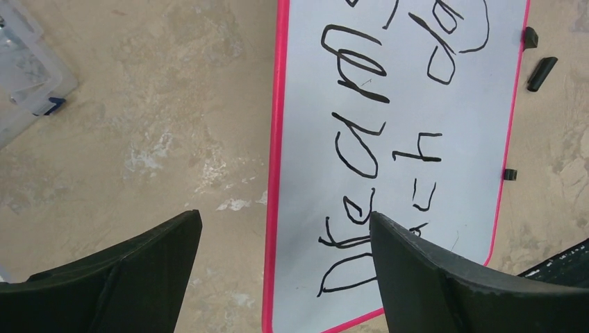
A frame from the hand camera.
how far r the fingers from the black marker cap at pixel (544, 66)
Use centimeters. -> About 38.2 centimeters from the black marker cap at pixel (544, 66).
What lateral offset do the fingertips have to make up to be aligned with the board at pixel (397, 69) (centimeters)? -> Best guess: 8.0 centimeters to the right.
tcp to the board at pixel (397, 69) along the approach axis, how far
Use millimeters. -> Roughly 117 millimeters ahead of the tips.
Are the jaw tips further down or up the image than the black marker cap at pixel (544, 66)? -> The jaw tips are further down in the image.
